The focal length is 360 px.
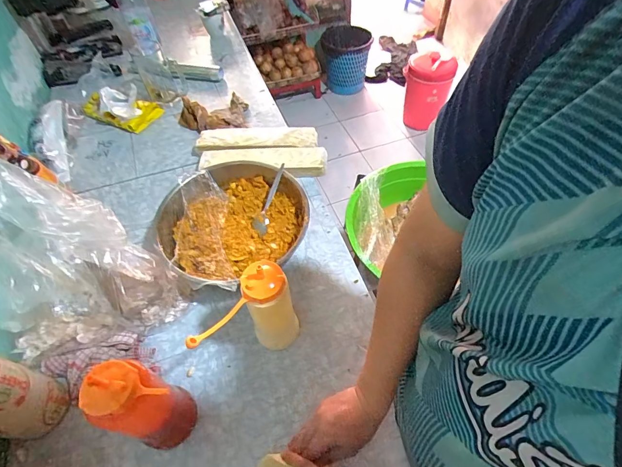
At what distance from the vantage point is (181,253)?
0.656 m

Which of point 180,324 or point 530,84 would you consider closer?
point 530,84

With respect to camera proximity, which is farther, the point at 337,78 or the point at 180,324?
the point at 337,78

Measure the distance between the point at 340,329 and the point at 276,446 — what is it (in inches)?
8.29

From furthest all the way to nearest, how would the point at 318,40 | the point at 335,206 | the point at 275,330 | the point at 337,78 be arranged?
1. the point at 337,78
2. the point at 318,40
3. the point at 335,206
4. the point at 275,330

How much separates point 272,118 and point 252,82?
0.735ft

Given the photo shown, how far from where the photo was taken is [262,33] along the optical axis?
76.14 inches

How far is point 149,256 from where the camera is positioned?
0.657 metres

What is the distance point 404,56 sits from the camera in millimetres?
2515

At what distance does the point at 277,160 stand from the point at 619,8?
735 millimetres

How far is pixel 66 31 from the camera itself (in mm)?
1359

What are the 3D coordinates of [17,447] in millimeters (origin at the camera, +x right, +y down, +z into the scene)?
(-441, 321, 548)

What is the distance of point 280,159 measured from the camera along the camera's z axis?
2.828 ft

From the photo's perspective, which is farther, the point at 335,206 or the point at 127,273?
the point at 335,206

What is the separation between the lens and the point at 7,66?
0.952 metres

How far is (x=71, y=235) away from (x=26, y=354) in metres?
0.241

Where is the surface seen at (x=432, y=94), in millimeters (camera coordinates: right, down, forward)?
(625, -712, 1828)

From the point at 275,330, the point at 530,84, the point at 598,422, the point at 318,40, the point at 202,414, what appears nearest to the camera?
the point at 598,422

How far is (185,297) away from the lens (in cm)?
68.5

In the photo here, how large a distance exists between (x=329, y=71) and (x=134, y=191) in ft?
5.658

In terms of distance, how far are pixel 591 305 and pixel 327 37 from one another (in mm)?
2183

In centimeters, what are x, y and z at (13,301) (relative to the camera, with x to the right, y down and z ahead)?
(-47.5, 10.9, 58.3)

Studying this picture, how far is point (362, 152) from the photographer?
6.711 feet
